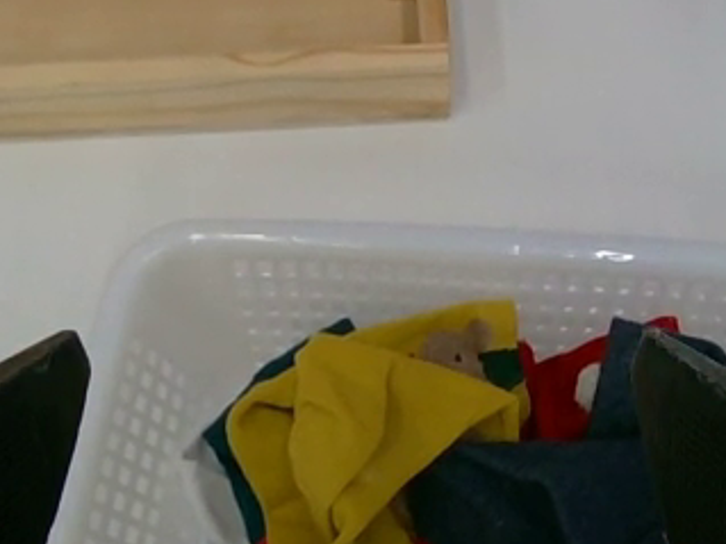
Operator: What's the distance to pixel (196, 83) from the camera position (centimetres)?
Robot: 49.7 centimetres
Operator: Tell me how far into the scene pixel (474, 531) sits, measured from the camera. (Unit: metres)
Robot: 0.338 metres
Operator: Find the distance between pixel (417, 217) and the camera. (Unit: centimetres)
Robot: 50.1 centimetres
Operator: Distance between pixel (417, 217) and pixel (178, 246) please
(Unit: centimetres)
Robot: 16.2 centimetres
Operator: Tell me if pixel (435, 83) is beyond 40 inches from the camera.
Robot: no
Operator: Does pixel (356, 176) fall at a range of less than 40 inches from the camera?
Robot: yes
